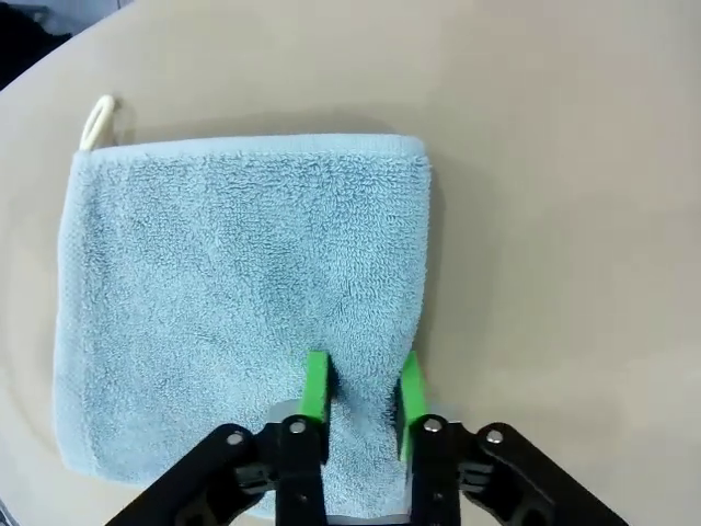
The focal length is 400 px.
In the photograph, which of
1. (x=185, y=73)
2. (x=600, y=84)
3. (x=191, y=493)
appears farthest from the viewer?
(x=185, y=73)

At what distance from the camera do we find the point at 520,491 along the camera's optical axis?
79 mm

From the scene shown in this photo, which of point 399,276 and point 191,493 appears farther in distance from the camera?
point 399,276

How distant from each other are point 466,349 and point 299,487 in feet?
0.310

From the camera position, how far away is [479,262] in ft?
0.470

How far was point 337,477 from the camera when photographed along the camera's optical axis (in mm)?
154

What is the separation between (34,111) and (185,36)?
0.133m

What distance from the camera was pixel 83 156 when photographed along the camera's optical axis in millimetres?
146

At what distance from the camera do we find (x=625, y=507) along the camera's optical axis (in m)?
0.151

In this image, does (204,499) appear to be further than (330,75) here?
No

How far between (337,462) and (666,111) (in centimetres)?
19.6

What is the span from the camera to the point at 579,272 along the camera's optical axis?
0.441ft

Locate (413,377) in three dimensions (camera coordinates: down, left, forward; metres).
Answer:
(0.036, -0.020, 0.130)

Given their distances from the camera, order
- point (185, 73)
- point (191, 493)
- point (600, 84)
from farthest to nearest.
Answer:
point (185, 73) > point (600, 84) > point (191, 493)

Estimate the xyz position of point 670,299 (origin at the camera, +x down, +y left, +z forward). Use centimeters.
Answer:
(1.2, -13.1, 12.6)

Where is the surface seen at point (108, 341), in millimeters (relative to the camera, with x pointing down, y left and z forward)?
(31, 109, 153)

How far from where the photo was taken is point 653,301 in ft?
0.422

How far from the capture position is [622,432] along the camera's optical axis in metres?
0.143

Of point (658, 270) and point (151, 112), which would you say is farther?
point (151, 112)

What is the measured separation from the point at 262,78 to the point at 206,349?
11.2cm

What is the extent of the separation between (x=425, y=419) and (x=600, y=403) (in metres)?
0.098

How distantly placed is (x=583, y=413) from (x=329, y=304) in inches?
4.75

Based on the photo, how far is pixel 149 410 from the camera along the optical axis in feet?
0.515
